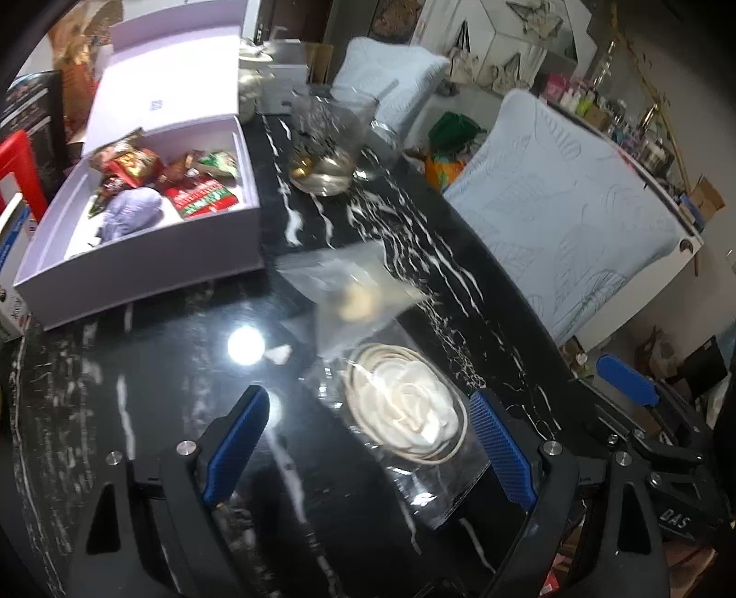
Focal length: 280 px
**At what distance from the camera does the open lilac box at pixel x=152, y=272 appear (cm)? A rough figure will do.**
16 centimetres.

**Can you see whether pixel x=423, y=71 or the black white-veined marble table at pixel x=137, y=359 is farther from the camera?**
Pixel x=423, y=71.

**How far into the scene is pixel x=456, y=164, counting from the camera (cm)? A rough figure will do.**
135 centimetres.

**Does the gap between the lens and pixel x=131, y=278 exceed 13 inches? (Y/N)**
N.

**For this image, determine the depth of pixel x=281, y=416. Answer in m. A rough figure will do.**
0.15 metres.

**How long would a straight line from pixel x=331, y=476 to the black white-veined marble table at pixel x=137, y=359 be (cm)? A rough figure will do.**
15 centimetres.

